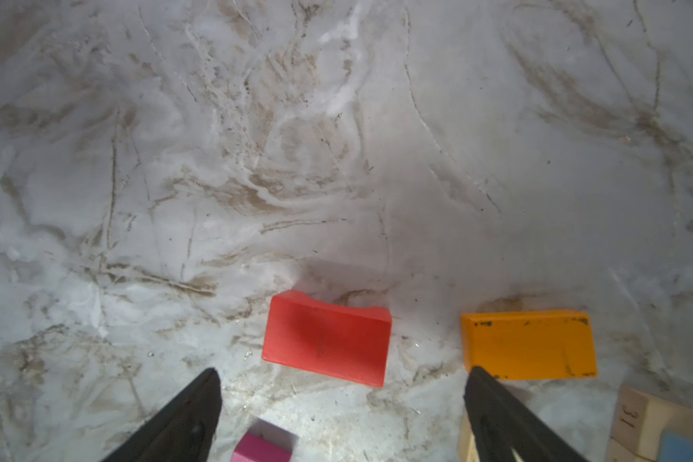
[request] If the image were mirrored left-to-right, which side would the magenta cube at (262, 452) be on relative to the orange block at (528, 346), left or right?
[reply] Right.
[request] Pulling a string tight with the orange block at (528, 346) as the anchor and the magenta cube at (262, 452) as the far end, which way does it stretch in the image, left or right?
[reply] Left.
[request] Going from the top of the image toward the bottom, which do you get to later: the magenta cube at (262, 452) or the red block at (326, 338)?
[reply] The magenta cube.
